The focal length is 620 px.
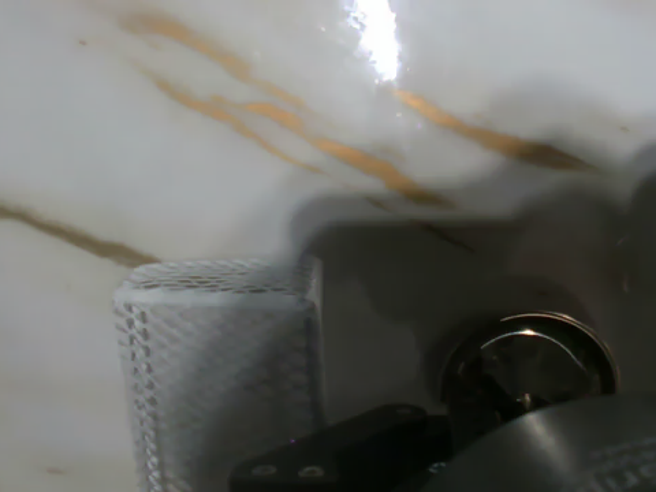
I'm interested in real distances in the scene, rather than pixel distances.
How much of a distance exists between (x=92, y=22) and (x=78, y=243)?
0.231 ft

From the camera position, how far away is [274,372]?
213 millimetres

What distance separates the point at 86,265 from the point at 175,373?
0.047 meters

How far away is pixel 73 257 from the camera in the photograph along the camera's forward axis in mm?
212

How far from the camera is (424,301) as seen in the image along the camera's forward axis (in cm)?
21.1

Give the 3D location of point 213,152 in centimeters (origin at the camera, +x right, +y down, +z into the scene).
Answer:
(-3.7, -3.0, 20.4)

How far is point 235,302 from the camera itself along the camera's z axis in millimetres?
208

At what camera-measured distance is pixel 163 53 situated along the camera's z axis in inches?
7.81

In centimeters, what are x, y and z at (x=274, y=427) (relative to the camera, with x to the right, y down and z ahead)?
(-1.9, 6.3, 21.8)

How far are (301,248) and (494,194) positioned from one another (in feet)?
0.219

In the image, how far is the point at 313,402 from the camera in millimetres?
216

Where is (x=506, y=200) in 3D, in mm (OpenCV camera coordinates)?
(59, -15, 203)

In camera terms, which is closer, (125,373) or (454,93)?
(454,93)

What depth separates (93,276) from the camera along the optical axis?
0.213 metres

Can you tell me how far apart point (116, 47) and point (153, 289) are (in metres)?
0.077

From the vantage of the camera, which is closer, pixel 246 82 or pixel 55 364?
pixel 246 82

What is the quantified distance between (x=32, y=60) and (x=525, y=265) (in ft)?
0.565

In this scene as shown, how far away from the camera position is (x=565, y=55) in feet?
0.634

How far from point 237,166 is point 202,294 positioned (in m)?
0.044

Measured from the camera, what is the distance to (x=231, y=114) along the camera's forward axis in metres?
0.201
